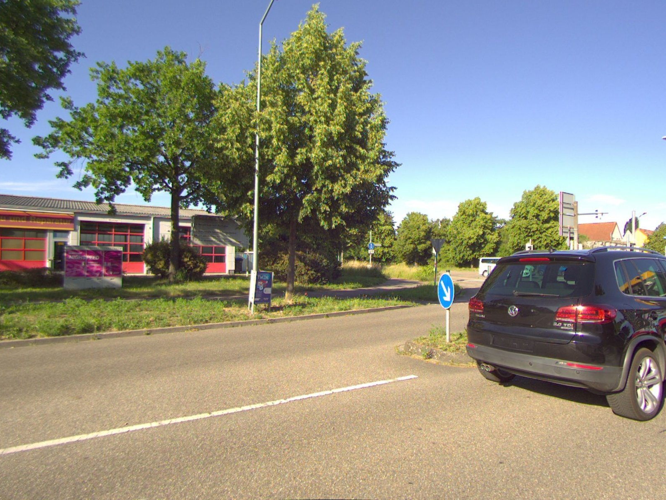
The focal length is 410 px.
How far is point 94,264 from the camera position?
16325mm

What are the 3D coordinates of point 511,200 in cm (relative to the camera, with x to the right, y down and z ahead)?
(2721, -730, 6272)

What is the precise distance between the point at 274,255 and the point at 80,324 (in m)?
13.8

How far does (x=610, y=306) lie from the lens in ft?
13.0

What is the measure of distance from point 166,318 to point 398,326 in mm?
5550

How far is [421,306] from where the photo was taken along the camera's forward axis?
14.5 metres

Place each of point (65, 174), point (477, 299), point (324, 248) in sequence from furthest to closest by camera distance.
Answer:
point (324, 248) → point (65, 174) → point (477, 299)

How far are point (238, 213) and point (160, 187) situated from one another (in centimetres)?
676

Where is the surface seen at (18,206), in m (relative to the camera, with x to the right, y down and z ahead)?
(-19.18, -2.52, 24.96)

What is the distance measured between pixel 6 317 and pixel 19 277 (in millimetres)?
9972

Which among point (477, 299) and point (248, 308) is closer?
point (477, 299)

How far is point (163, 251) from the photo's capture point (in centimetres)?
1949

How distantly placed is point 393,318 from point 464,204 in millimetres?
65017

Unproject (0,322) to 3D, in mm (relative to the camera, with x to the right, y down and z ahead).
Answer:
(-6708, 1402, 8223)

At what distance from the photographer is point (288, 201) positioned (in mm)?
13644

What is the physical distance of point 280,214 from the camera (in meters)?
13.7

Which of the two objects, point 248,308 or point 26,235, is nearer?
point 248,308

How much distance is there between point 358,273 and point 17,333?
22.9 m

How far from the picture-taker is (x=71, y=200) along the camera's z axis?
1197 inches

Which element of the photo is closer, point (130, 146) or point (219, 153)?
point (219, 153)

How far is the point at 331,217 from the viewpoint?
12.9 metres

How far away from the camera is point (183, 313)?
10407 mm

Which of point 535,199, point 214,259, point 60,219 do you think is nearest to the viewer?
point 60,219
